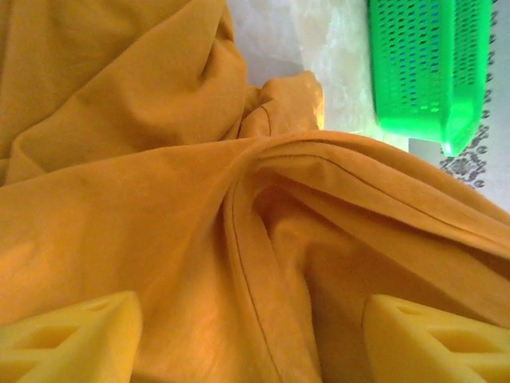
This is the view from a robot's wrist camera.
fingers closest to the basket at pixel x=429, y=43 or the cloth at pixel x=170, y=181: The cloth.
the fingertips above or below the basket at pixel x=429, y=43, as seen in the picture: Below.
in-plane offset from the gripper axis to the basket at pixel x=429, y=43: Right by 19.6 cm and up by 7.1 cm.
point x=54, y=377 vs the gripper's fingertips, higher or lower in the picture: Lower.
